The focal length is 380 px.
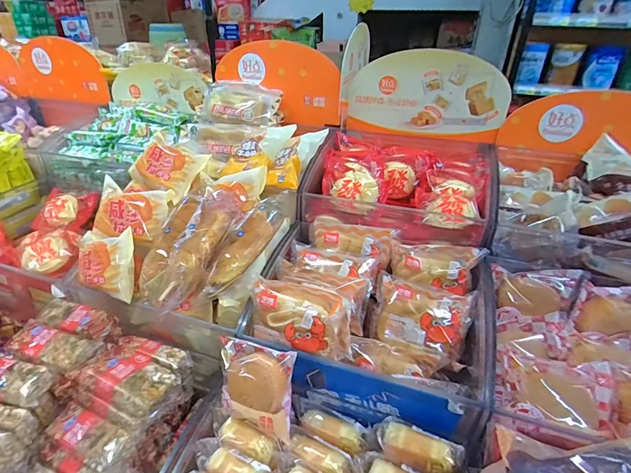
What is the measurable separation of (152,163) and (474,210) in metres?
0.515

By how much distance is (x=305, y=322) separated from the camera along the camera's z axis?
18.10 inches

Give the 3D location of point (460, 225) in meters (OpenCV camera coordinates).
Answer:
(0.218, -0.017, 0.595)

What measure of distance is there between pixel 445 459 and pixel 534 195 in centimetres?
43.6

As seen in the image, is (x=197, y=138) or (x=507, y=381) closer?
(x=507, y=381)

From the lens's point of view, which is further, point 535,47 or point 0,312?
point 535,47

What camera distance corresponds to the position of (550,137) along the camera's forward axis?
0.732m

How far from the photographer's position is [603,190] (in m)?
0.639

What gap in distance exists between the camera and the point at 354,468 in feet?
1.384

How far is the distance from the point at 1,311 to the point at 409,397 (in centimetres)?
69.1

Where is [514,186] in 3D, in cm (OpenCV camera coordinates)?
(33.6, -8.5, 67.5)

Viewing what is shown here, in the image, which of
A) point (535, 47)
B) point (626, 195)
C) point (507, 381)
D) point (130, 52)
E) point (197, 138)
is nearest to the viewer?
point (507, 381)

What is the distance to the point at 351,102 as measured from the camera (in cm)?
78.5

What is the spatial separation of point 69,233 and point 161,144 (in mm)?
262

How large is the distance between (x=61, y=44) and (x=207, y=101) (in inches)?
18.10

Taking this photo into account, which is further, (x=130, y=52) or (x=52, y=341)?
(x=130, y=52)

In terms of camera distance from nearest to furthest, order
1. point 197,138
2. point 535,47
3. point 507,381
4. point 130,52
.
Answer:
1. point 507,381
2. point 197,138
3. point 130,52
4. point 535,47

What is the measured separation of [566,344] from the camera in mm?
521

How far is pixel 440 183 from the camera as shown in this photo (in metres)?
0.674

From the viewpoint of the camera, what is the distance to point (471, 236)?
607 mm

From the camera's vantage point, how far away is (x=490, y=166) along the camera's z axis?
2.244 ft

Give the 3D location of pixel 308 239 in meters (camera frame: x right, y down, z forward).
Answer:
(-0.014, 0.005, 0.653)

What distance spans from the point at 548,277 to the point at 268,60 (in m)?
0.656
